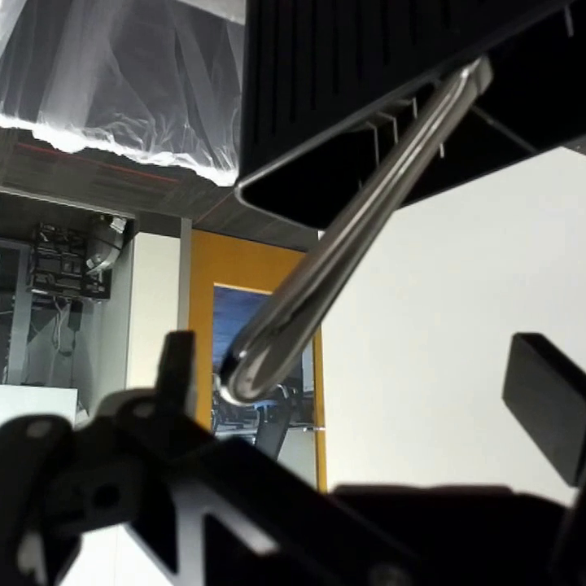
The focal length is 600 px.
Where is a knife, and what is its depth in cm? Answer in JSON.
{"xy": [347, 247], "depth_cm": 16.1}
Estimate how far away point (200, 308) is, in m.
2.860
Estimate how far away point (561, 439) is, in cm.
13.6
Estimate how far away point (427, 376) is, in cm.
81.1
